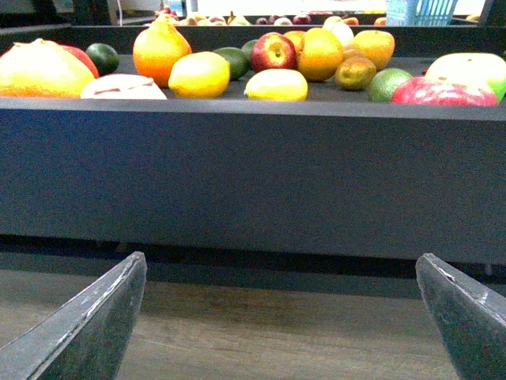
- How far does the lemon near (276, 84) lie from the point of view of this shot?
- 40.3 centimeters
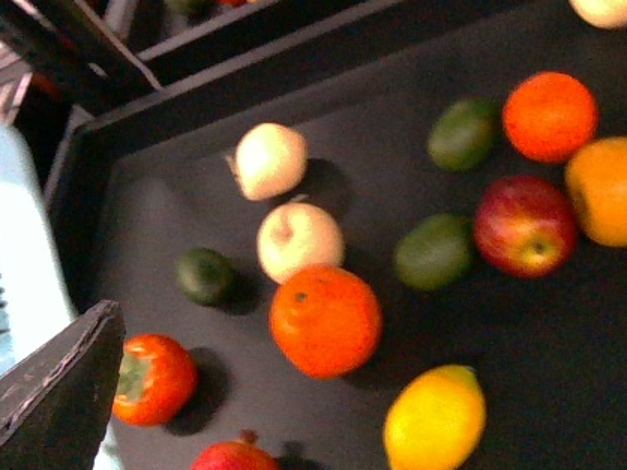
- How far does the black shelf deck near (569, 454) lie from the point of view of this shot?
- 42.5 centimeters
